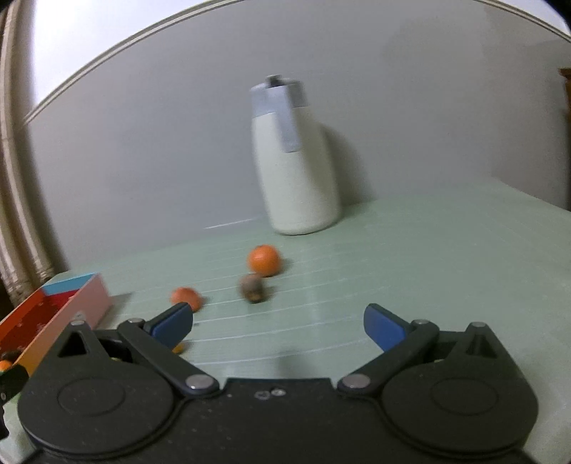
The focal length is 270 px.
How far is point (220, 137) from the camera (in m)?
0.52
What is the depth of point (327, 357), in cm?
18.9
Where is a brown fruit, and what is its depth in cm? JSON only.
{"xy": [252, 288], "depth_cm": 27.8}
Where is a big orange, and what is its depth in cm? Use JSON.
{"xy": [264, 260], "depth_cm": 32.7}
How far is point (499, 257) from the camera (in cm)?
22.6
